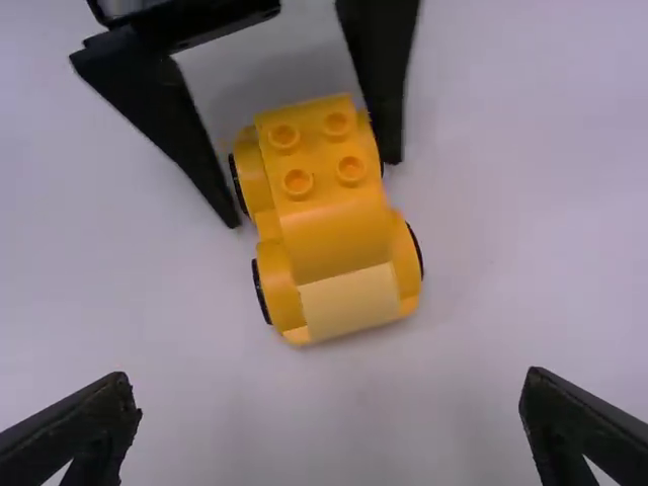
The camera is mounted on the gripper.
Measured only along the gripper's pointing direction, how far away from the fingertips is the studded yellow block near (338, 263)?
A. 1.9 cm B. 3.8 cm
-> B
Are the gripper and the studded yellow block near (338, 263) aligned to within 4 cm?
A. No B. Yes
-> B
